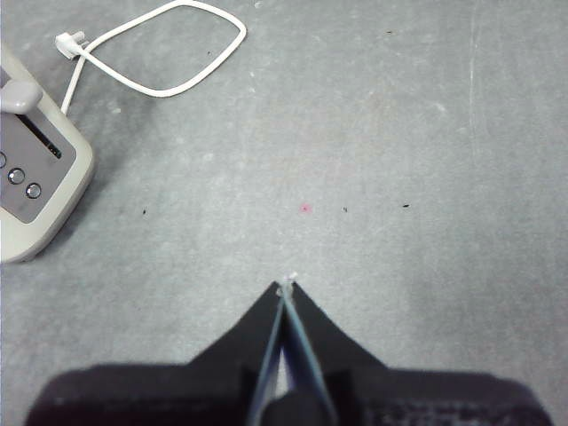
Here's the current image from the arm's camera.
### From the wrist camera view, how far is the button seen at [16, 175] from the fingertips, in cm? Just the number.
30

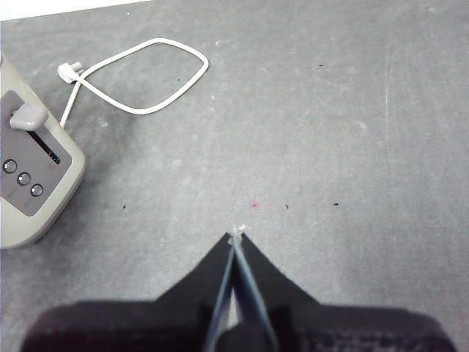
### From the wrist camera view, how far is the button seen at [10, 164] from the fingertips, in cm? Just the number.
29

